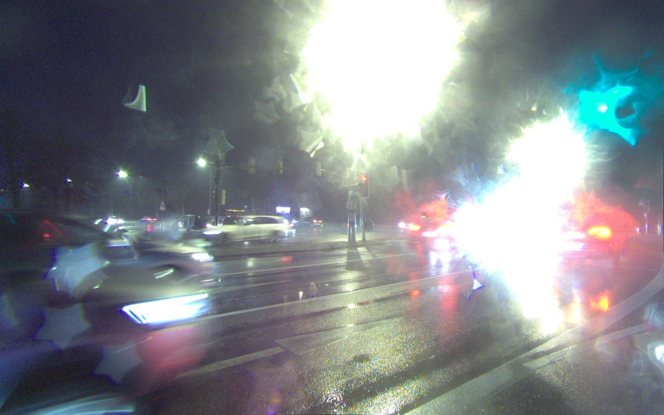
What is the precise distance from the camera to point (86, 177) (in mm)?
31952

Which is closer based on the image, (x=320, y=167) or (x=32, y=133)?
(x=32, y=133)

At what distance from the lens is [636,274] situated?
8.33m

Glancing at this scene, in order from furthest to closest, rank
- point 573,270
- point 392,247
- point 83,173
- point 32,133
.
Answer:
point 83,173, point 32,133, point 392,247, point 573,270

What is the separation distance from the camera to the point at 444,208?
11.0m

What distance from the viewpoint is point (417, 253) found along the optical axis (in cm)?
1205

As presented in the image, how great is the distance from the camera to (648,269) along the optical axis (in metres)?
8.94

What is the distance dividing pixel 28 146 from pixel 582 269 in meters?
31.3

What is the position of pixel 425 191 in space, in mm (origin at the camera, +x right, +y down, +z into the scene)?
(12807, -2494, 48187)

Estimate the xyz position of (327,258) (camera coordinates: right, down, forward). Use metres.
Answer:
(-0.21, 1.48, 10.69)

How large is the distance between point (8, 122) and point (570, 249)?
112 feet

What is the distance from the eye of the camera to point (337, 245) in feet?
48.8

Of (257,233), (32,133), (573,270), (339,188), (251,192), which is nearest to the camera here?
(573,270)

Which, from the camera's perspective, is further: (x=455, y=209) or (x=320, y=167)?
(x=320, y=167)

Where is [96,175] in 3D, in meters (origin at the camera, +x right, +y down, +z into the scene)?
(-22.32, -3.10, 31.89)

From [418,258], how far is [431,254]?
0.64m

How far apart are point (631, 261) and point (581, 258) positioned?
202cm

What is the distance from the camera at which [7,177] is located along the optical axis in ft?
79.8

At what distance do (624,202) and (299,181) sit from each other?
134 ft

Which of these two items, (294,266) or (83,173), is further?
(83,173)

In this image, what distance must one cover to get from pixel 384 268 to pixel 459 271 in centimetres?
182

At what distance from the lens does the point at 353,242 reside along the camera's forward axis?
1561cm

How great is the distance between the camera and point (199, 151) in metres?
25.6
